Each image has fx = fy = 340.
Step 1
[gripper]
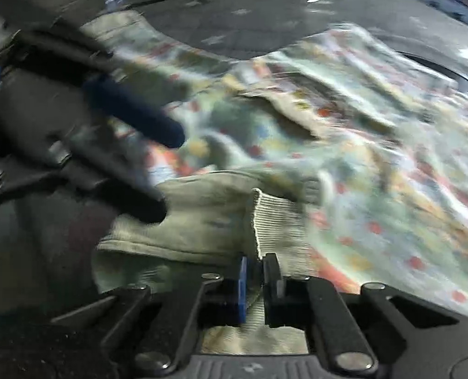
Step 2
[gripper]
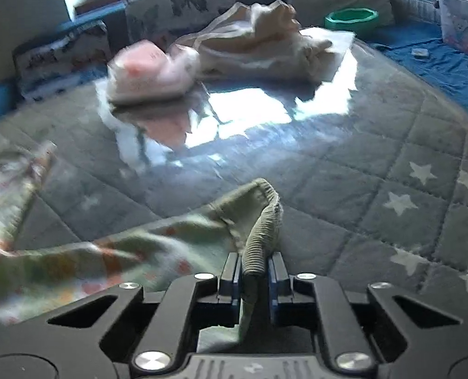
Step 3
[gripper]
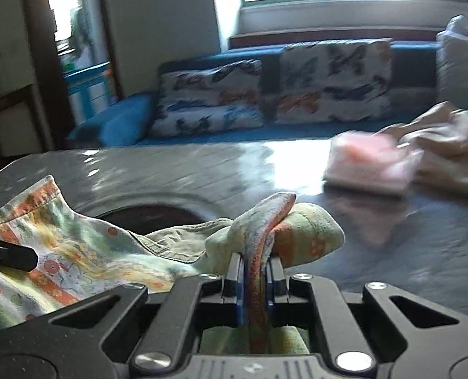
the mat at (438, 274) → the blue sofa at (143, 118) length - 1.82 m.
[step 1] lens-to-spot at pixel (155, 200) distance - 0.13 m.
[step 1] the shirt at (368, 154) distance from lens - 0.24 m.
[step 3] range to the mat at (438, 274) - 0.28 m.
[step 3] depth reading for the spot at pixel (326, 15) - 2.24 m.
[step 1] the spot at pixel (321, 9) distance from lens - 0.45 m.
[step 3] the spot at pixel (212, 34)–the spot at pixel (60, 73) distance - 1.52 m.
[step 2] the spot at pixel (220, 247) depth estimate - 0.21 m.
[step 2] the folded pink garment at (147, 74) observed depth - 0.41 m.
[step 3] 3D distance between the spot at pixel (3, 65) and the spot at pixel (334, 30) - 2.78 m.
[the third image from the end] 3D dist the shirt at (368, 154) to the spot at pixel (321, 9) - 0.32 m.
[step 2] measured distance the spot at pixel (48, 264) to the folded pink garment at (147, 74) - 0.28 m.
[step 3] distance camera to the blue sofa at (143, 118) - 1.88 m.
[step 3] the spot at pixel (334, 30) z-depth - 2.03 m.
